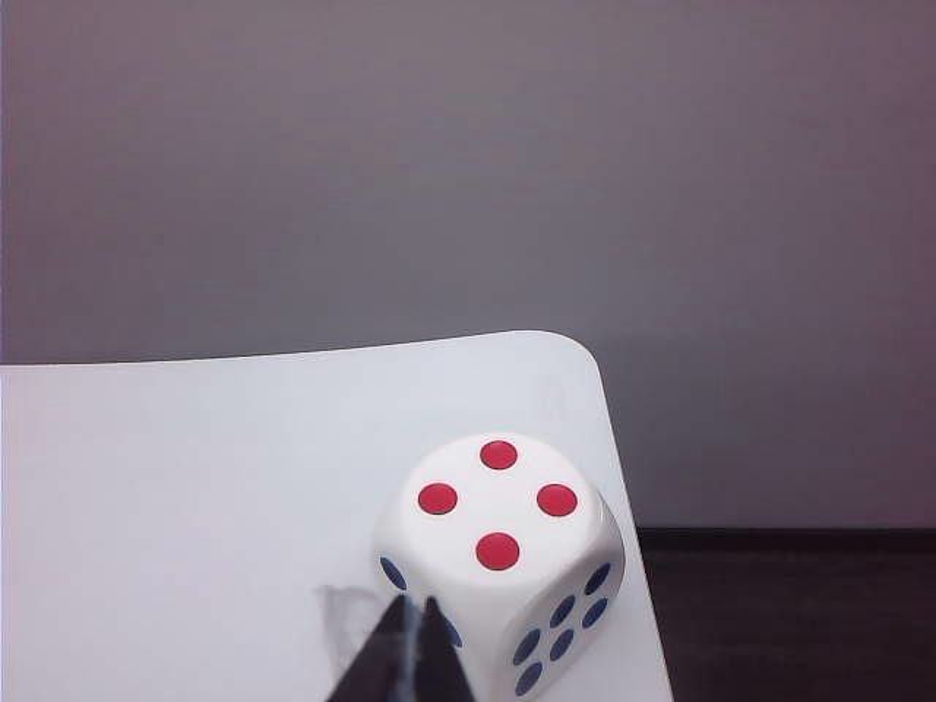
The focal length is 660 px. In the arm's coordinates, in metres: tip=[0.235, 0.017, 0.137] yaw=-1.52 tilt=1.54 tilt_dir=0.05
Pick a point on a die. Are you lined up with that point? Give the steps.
Die: at (500, 562)
Going straight down, the gripper lands: below the picture
Error right in the picture ≈ 0.010 m
Error up in the picture ≈ 0.103 m
Picture right, in the arm's axes = (cos(yaw), sin(yaw)) = (cos(-1.52), sin(-1.52)) = (0.051, -0.999)
Picture up, in the arm's axes = (-sin(yaw), cos(yaw)) = (0.999, 0.051)
Move = error right × picture right + error up × picture up = 0.010 × (0.051, -0.999) + 0.103 × (0.999, 0.051) = (0.103, -0.005) m
Target = tip + move = (0.235, 0.017) + (0.103, -0.005) = (0.338, 0.012) m
Distance to move = √(0.103² + (-0.005)²) = 0.103 m
Lined up (within 0.02 m)? 0.103 ≥ 0.02, so no
